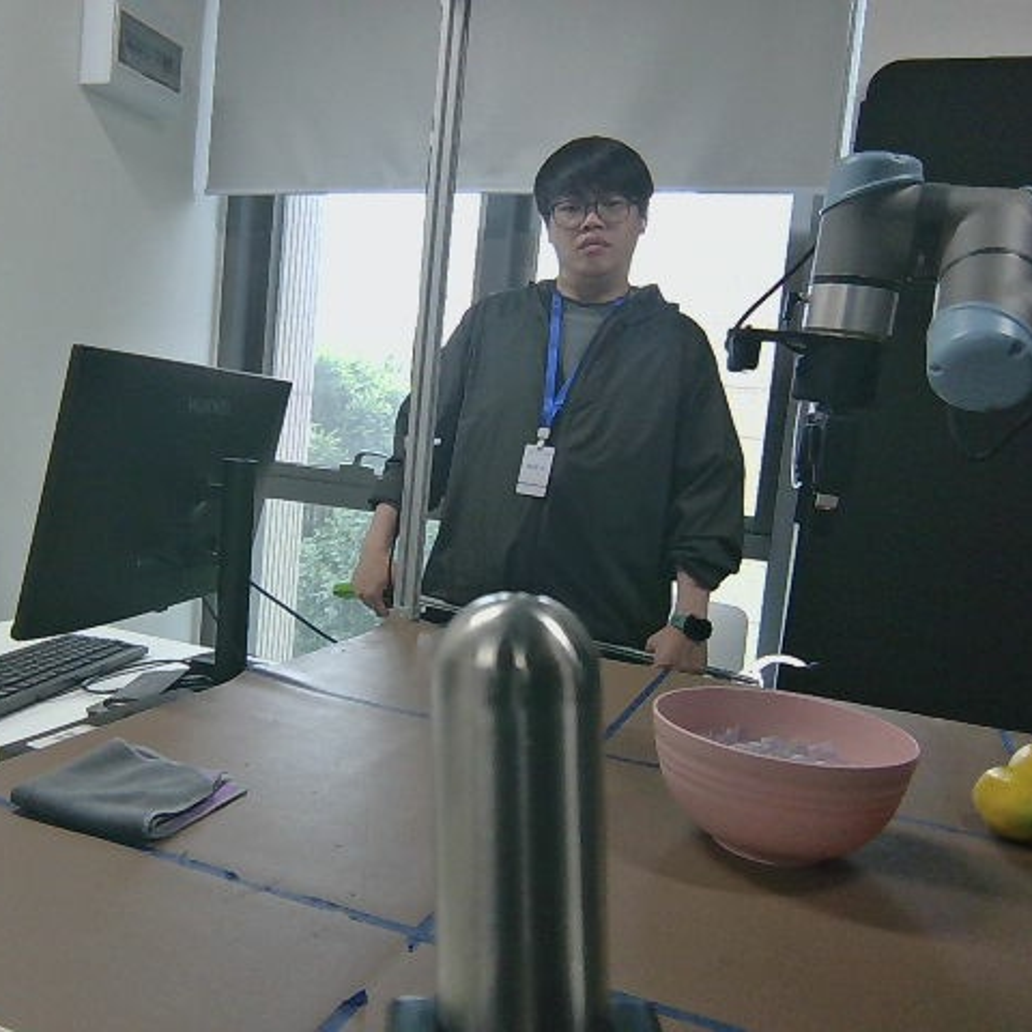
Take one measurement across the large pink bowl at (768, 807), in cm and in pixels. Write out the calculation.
Physical span ≈ 17.0 cm
Edge pixels: (658, 758), (902, 798)
Span in pixels = √((902 - 658)² + (798 - 758)²) = 247 px
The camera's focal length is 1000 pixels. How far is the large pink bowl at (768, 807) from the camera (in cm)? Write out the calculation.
Distance from the camera = focal length · physical span / span in pixels = 1000 · 17.0 / 247 = 68.8 cm
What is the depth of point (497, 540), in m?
1.666
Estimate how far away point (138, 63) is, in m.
2.536
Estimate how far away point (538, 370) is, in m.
1.683
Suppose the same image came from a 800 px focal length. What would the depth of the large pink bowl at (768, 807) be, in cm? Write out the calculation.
Distance from the camera = focal length · physical span / span in pixels = 800 · 17.0 / 247 = 55.1 cm
